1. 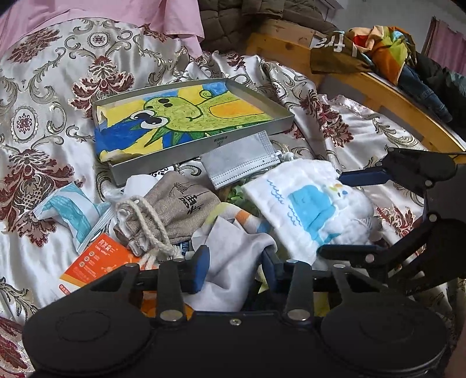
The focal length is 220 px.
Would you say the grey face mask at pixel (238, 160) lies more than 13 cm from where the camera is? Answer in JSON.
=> {"estimate": true}
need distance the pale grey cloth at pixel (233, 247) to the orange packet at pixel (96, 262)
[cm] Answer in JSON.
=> {"estimate_cm": 11.5}
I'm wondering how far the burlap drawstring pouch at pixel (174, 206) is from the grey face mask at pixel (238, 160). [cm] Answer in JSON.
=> {"estimate_cm": 9.8}
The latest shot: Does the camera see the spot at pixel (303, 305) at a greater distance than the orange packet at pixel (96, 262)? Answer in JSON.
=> {"estimate": false}
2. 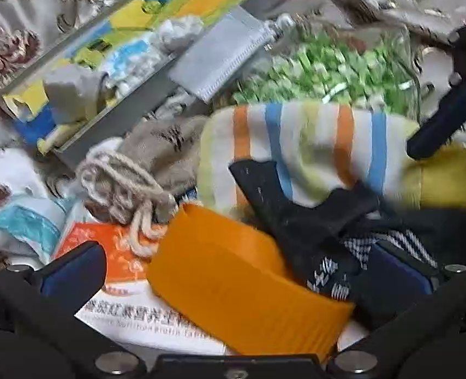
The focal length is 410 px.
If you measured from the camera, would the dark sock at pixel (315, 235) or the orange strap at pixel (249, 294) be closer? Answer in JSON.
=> {"estimate": "orange strap"}
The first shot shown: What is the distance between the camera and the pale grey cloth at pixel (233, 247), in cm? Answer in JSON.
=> {"estimate_cm": 15.9}
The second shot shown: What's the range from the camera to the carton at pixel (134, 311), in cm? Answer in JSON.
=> {"estimate_cm": 19.4}
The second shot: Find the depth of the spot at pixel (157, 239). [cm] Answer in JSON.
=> {"estimate_cm": 22.7}
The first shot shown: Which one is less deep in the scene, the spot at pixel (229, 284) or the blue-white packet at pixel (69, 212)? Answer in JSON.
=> {"estimate": "spot at pixel (229, 284)"}
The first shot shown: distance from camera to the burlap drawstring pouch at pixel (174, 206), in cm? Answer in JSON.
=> {"estimate_cm": 19.2}
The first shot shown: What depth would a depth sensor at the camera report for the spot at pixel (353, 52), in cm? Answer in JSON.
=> {"estimate_cm": 42.2}
